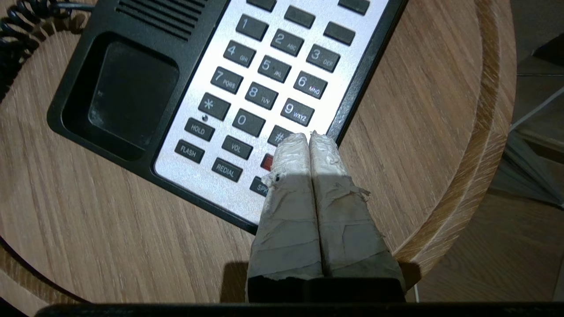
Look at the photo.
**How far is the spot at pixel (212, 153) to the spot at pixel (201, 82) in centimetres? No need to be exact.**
4 centimetres.

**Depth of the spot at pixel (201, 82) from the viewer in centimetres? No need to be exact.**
15 centimetres.

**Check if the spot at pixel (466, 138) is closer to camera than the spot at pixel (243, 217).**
No.

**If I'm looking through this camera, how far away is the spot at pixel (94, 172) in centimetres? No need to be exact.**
18 centimetres.

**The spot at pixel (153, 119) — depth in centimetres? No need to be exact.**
16 centimetres.

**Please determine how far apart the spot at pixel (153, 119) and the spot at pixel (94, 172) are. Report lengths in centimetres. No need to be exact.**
6 centimetres.

